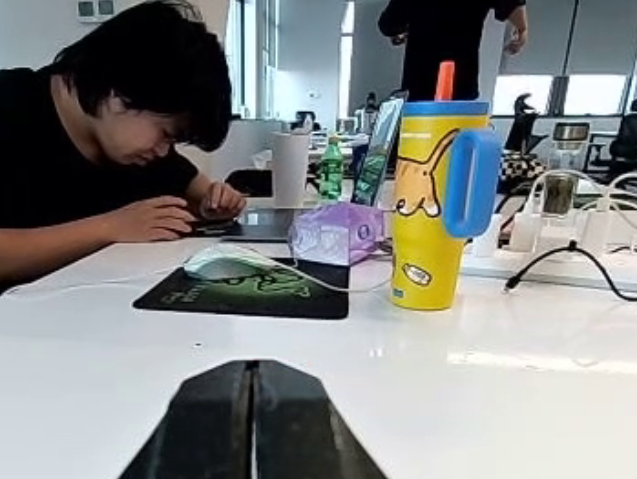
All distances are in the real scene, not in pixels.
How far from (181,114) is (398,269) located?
51.0 centimetres

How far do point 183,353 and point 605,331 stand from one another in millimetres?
402

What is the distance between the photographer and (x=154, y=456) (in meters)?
0.063

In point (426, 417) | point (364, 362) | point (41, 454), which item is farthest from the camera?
point (364, 362)

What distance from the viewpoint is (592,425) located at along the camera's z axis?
14.88 inches

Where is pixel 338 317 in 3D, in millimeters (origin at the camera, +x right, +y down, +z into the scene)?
(21, 81, 574)

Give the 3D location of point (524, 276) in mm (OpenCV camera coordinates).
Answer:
(257, 51, 741)

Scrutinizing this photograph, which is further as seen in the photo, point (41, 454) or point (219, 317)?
point (219, 317)

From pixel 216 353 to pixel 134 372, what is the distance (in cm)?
7.5

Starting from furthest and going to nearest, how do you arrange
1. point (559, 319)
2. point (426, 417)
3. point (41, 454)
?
point (559, 319)
point (426, 417)
point (41, 454)

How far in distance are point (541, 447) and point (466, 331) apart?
210 millimetres

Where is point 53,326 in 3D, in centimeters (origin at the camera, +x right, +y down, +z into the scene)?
(-26.1, 8.3, 51.3)

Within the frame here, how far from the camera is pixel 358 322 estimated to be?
56.5cm

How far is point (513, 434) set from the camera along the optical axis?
35.8 centimetres

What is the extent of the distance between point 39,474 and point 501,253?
64.5cm

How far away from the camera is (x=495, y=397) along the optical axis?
410 mm

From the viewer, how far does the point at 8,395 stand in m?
0.368

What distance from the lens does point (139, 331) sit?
51.2cm

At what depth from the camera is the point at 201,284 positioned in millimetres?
681

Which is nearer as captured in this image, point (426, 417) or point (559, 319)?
point (426, 417)

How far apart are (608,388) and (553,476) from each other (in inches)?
5.73

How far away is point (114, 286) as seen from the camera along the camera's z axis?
661 mm
